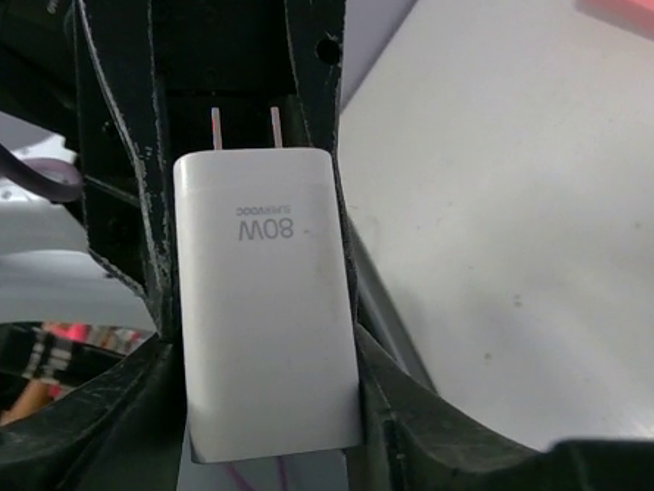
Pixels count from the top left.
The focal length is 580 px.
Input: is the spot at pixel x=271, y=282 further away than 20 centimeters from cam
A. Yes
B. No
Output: B
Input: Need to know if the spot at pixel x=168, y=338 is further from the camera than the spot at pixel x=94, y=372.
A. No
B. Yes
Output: A
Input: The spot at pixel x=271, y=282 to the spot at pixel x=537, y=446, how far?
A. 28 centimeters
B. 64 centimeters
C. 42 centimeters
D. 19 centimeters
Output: A
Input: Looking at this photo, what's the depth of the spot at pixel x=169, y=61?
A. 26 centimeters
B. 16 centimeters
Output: B
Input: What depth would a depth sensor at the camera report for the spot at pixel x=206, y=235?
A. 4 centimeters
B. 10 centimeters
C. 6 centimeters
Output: B
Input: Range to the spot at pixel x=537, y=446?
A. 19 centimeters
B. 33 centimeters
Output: B
